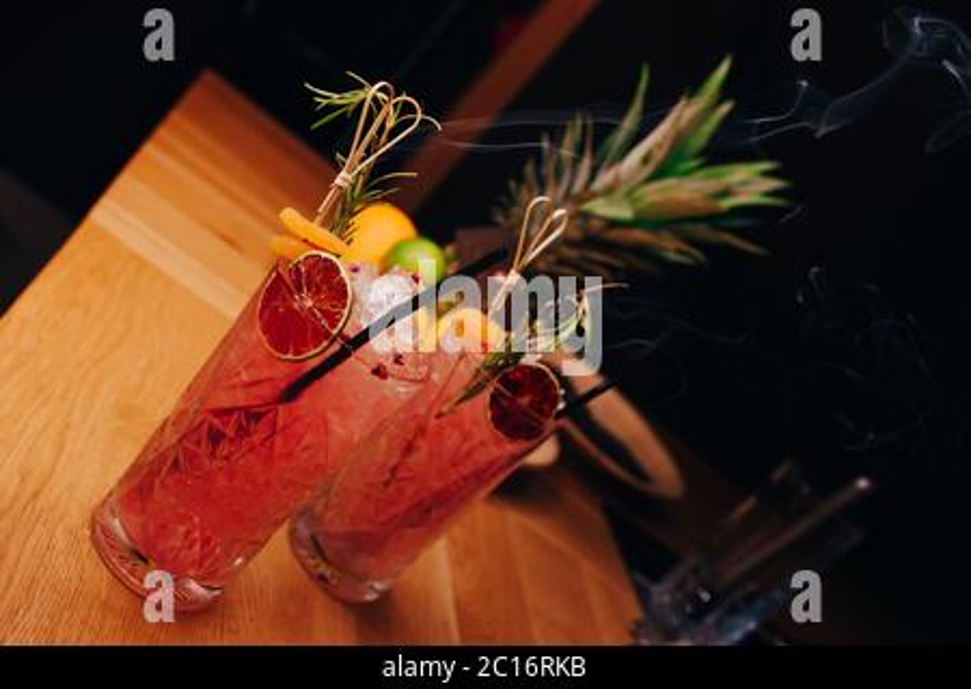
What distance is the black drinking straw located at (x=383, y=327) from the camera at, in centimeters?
67.3 cm
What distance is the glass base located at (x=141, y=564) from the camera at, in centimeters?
69.0 cm
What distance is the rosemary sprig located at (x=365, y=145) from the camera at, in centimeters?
64.8 cm
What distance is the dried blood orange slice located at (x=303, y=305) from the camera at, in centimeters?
65.5 cm
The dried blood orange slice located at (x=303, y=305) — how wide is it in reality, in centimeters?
4.8 cm
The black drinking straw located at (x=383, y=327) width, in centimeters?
0.5 cm
